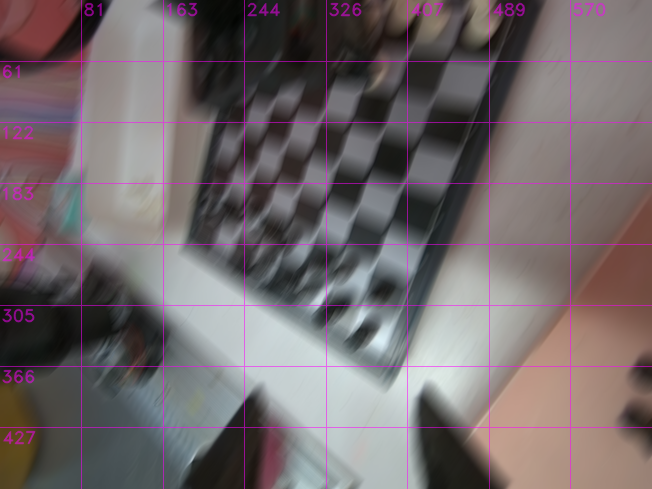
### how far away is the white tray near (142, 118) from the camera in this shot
15.5 inches

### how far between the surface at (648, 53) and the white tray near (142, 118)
19.2 inches

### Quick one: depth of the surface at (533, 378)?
6.9 inches

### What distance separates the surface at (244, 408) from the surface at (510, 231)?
7.1 inches

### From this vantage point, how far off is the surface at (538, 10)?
6.2 inches

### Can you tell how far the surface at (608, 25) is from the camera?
6.2 inches

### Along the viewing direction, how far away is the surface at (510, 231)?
7.2 inches

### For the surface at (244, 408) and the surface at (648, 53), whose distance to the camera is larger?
The surface at (648, 53)

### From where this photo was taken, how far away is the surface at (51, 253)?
21.5 inches

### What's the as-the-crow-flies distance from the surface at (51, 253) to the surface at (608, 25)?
30.6 inches

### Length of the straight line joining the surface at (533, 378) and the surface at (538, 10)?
8.0 inches

